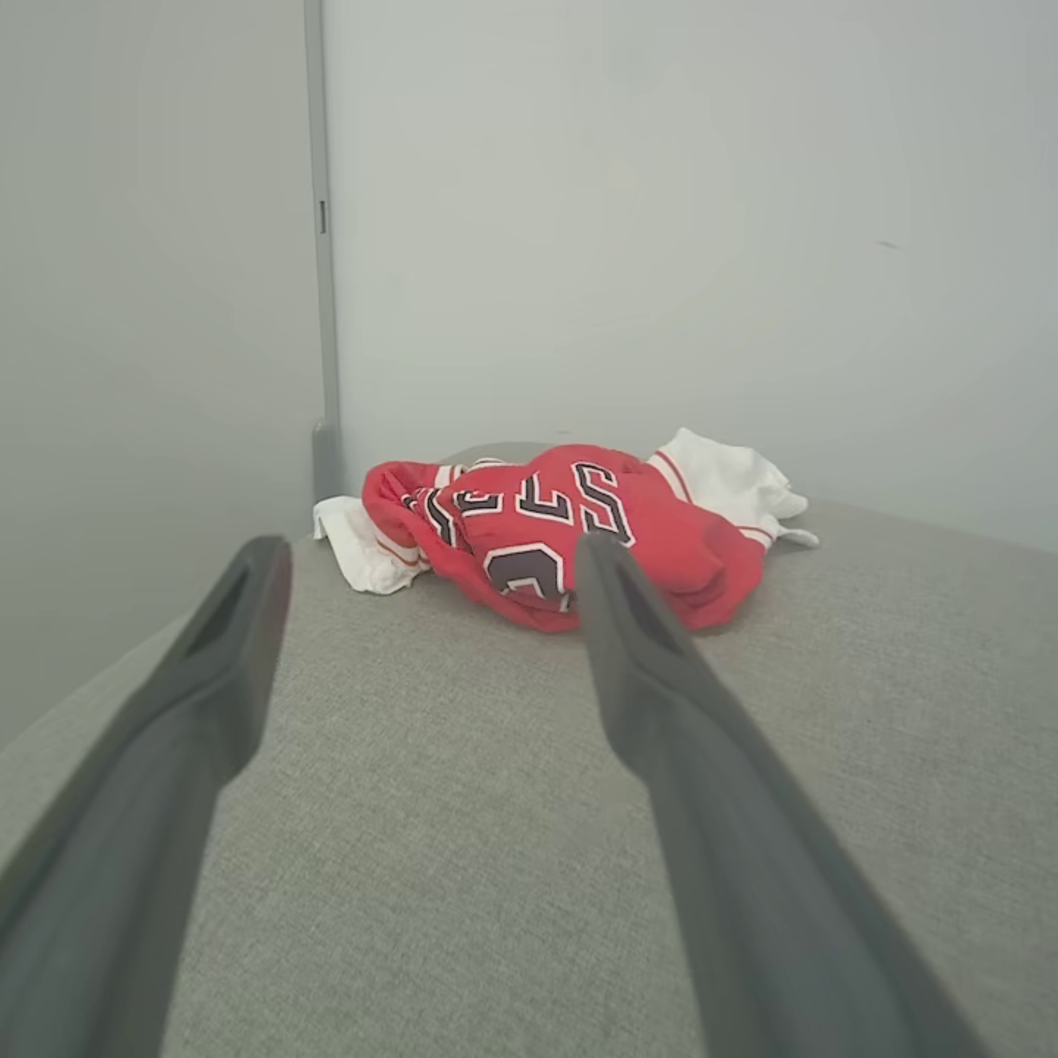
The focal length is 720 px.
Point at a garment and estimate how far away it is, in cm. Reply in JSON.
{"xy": [484, 519], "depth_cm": 34.1}
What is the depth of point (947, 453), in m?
0.624
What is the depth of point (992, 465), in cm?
60.7
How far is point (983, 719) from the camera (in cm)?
29.3
